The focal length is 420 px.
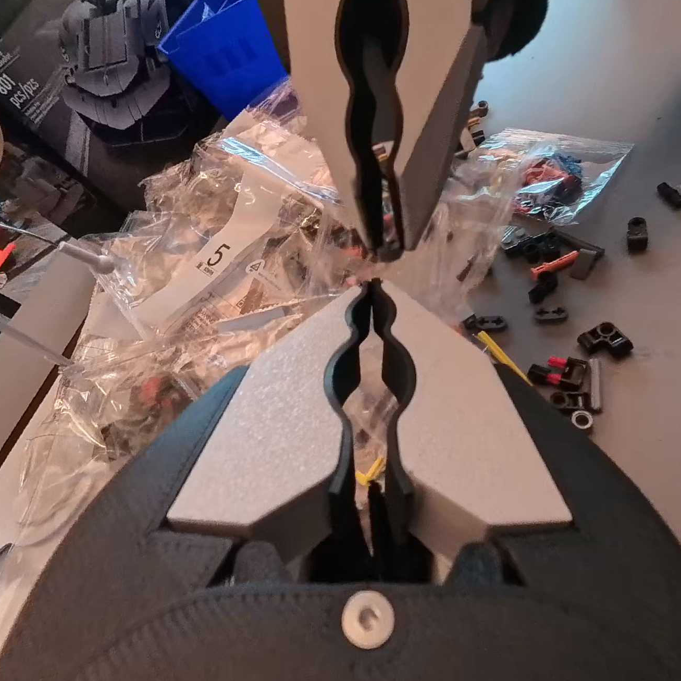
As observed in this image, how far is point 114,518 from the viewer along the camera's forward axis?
0.07 m

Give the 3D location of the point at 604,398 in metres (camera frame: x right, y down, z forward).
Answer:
(0.112, 0.024, 0.169)

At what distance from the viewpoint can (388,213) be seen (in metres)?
0.26

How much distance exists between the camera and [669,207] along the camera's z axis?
0.20 meters

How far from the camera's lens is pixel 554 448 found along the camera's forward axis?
0.07 m

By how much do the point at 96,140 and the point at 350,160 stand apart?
410mm

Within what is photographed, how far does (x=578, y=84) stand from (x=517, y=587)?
333mm

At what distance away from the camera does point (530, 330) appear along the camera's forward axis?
7.88 inches

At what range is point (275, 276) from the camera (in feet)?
0.92

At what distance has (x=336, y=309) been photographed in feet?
0.38

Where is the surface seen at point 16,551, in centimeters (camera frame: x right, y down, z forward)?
(-20.6, 13.5, 29.2)

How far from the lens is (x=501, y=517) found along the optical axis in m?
0.06

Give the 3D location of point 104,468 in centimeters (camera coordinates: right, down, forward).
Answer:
(-14.4, 7.9, 27.7)

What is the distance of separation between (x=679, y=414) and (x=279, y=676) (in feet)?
0.57

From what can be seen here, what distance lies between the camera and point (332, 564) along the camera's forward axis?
0.18 metres

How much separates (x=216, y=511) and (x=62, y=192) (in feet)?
1.57
